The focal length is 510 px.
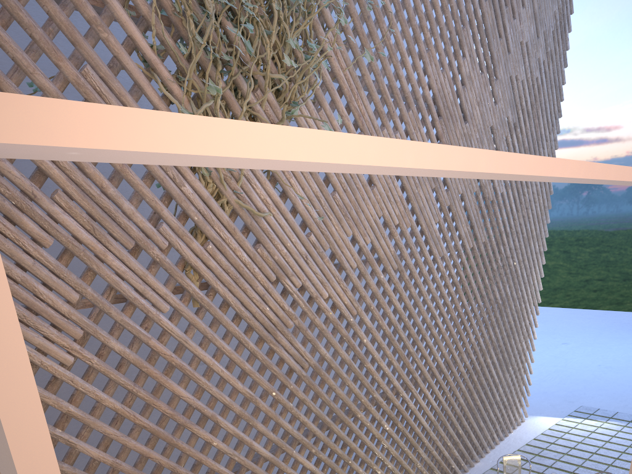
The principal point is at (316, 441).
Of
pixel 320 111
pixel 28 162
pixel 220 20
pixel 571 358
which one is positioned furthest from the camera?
pixel 571 358

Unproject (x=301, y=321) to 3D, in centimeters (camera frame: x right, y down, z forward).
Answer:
(-6, -51, 217)

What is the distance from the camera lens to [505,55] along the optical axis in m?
3.15

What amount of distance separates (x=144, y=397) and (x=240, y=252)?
64cm

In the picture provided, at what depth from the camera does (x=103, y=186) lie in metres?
1.42

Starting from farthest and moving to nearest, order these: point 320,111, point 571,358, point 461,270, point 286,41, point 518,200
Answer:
point 571,358 → point 518,200 → point 461,270 → point 320,111 → point 286,41

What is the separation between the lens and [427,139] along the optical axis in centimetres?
275

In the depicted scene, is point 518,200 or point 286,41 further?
point 518,200

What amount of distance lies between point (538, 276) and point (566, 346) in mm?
3871

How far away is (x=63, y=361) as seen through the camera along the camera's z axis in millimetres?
1432

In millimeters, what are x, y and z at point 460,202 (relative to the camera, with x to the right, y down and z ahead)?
(868, -1441, 3060)

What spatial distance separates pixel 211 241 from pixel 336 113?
2.71 metres

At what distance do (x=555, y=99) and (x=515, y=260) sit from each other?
1.26 metres

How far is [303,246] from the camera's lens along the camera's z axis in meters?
2.11

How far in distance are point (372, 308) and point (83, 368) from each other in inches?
66.3

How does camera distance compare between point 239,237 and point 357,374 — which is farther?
point 357,374

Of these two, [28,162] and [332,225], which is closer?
[332,225]

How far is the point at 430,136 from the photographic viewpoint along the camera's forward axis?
2.68 metres

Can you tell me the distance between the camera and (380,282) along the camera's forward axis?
2612mm

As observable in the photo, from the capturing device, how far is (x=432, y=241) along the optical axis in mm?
2890

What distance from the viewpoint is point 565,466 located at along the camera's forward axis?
160 inches

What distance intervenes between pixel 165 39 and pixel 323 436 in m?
1.58

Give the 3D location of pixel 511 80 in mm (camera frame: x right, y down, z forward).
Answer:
(1271, -2346, 3303)
